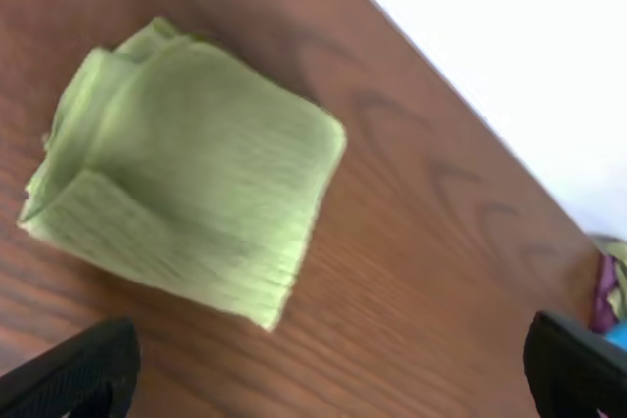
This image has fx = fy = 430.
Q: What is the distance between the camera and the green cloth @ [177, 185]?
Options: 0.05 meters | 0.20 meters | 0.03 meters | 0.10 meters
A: 0.20 meters
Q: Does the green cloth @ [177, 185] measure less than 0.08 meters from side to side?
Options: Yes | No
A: No
